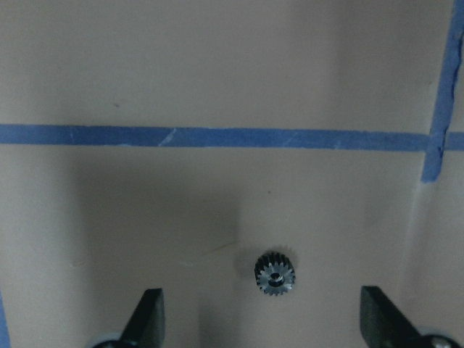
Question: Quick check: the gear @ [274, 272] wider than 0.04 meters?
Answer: nope

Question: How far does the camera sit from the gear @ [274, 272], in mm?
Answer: 183 millimeters

